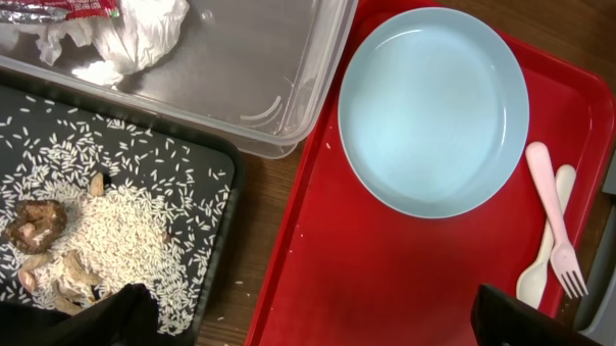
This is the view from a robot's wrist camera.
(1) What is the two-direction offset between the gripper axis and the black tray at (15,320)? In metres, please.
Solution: 0.233 m left, then 0.136 m down
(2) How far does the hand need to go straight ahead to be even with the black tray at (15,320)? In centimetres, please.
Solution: 11.1 cm
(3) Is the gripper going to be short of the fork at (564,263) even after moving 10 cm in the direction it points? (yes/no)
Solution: yes
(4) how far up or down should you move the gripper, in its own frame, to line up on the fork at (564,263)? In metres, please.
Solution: 0.146 m down
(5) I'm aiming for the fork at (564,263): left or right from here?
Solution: right
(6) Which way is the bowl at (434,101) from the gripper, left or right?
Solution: right
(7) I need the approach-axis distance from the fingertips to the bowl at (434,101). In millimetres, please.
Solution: 244 mm
